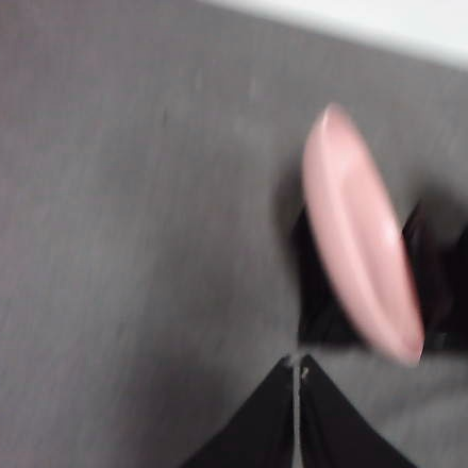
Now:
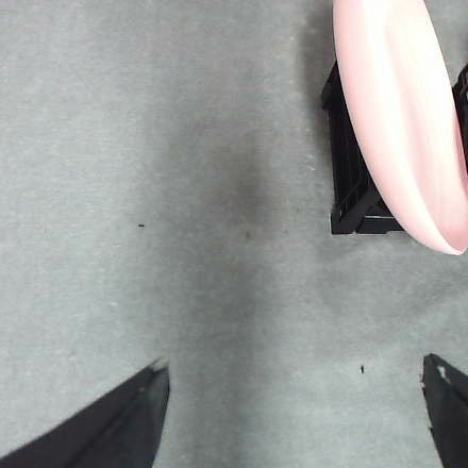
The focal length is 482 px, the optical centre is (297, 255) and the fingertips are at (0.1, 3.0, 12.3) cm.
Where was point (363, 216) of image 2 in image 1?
[326, 329]
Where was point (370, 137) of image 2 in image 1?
[333, 265]
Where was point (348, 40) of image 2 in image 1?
[315, 192]
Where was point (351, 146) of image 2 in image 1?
[315, 271]
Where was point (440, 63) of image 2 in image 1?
[391, 212]
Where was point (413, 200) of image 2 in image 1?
[373, 312]
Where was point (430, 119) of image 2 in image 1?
[384, 255]
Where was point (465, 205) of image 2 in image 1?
[417, 321]
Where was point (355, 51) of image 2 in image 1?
[321, 201]
